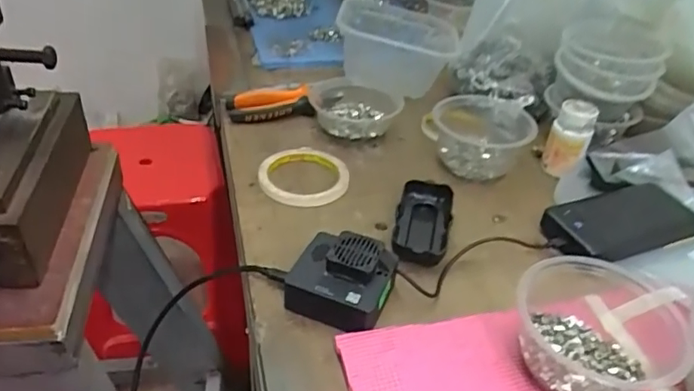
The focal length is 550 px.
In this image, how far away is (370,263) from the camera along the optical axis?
17.57 inches

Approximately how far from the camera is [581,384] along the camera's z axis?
0.383m

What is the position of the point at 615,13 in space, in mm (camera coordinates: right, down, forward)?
(320, -216, 656)

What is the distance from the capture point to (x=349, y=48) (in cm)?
72.2

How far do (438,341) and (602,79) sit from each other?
0.396 metres

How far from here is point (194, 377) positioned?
1.007 meters

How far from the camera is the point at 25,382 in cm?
51.1

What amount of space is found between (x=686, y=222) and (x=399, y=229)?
0.957 feet

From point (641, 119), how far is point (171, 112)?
49.74 inches

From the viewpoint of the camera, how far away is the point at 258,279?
0.480m

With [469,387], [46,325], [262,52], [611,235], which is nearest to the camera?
[469,387]

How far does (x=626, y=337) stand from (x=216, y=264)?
78.2cm

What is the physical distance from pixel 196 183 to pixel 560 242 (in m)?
0.672

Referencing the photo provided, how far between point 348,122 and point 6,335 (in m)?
0.406

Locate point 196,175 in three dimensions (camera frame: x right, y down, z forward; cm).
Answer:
(-27.0, -3.6, 98.6)

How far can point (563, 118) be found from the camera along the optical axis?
1.998 ft

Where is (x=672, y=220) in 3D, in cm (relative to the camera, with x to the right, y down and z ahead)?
(32.2, 2.5, 54.5)

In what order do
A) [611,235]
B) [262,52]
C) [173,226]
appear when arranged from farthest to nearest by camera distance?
[173,226] → [262,52] → [611,235]

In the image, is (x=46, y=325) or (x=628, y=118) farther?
(x=628, y=118)

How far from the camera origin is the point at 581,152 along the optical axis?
62.0cm

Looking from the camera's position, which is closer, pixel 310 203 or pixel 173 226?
pixel 310 203

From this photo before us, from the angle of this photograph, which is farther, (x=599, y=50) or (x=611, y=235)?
(x=599, y=50)

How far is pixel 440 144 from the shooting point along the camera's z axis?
0.658m
